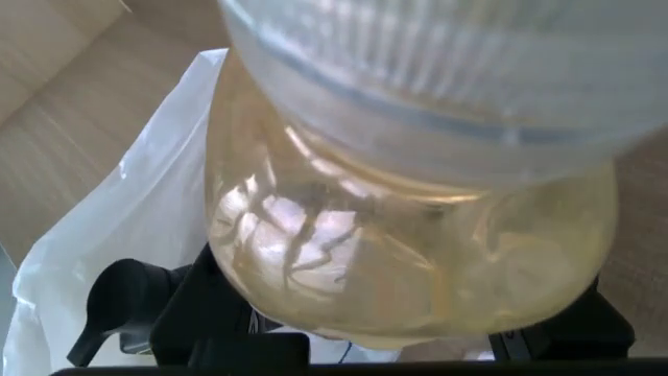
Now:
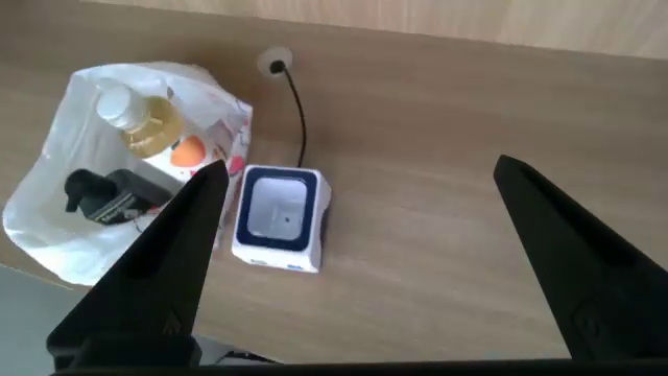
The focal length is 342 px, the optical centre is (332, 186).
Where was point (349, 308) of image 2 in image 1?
out of view
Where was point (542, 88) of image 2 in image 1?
out of view
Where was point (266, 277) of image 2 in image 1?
out of view
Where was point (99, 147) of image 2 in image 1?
[197, 178]
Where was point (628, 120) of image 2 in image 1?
out of view
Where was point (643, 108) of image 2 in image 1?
out of view
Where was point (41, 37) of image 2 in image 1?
[193, 9]
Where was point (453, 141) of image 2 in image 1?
out of view
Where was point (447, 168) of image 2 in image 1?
out of view
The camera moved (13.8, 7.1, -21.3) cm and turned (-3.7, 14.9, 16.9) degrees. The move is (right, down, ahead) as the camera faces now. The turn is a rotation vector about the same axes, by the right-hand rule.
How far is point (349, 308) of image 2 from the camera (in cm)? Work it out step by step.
In image 1: out of view, so can't triangulate
Depth by eye ≈ 38.9 cm
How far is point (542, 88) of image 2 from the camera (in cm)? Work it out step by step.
In image 1: out of view, so can't triangulate
Depth by eye ≈ 45.0 cm
